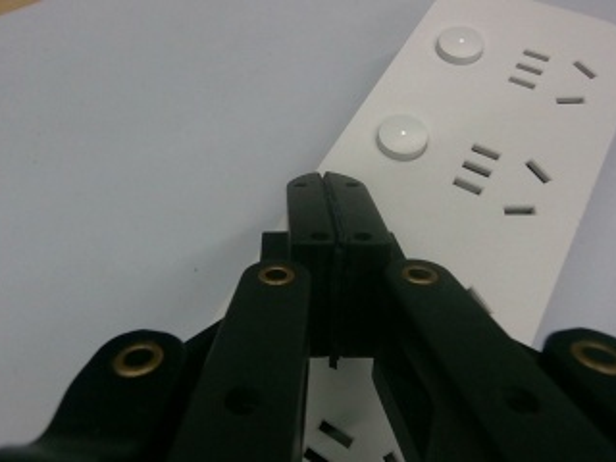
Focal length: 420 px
Input: I'd like to know how much farther the spot at (318, 24) is than the strip at (501, 164) from where the camera is.
A) 3.3 centimeters B) 5.0 centimeters C) 7.6 centimeters
Output: C)
Input: I'd like to know how much farther the spot at (99, 120) is than the spot at (603, 224) from where the camera is.
A) 1.5 centimeters B) 3.1 centimeters C) 0.7 centimeters D) 0.4 centimeters
Output: B)
Input: Which is nearer to us in this shot, the spot at (139, 189) or the spot at (461, 116)?
A) the spot at (461, 116) B) the spot at (139, 189)
Output: A)
